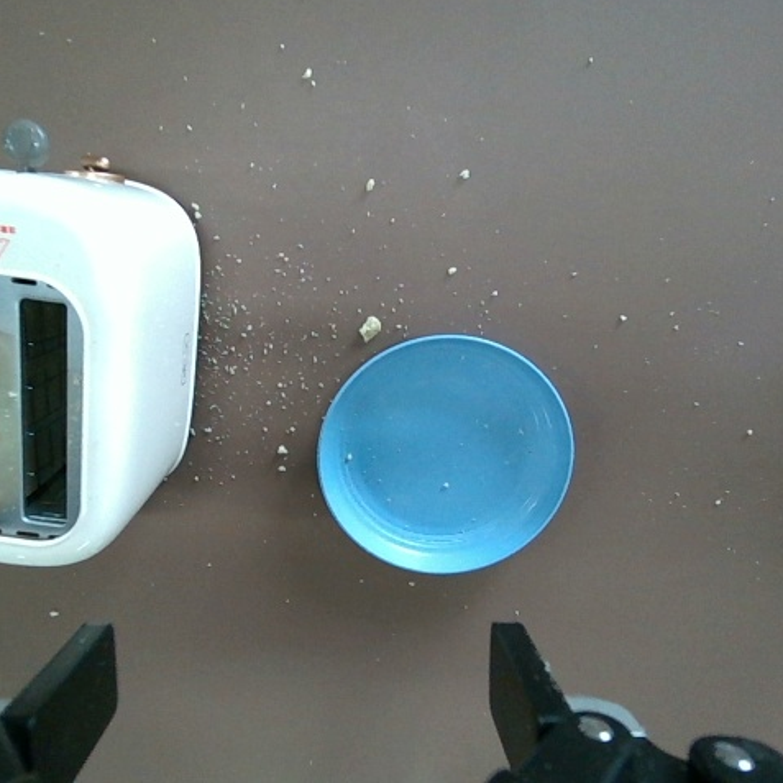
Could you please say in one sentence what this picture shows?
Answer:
A blue plate sits on a brown surface scattered with crumbs, beside a white toaster, with dark gripper fingers at the bottom edge.
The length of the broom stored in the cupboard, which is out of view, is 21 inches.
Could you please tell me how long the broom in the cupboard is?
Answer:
The broom in the cupboard is 21 inches long.
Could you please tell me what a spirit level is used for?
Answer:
A spirit level is used to check whether a surface is perfectly horizontal or vertical.
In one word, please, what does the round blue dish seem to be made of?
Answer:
Plastic
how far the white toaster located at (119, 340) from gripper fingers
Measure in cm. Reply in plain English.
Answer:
Roughly 22.4 centimeters.
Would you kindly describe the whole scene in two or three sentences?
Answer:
The view looks down on a brown surface with pale crumbs scattered over much of it. A round blue plate is near the middle, and part of a white toaster is visible on the left. Two black gripper fingers reach in from the bottom of the picture.
